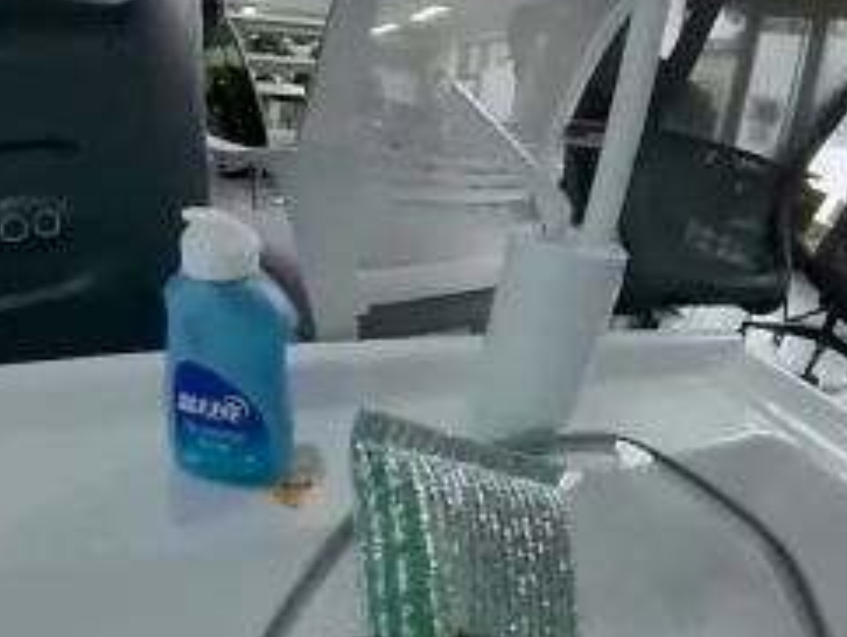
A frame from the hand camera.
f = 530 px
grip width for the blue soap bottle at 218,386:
4.9 centimetres
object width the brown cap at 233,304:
Not found
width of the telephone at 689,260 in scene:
No telephone visible
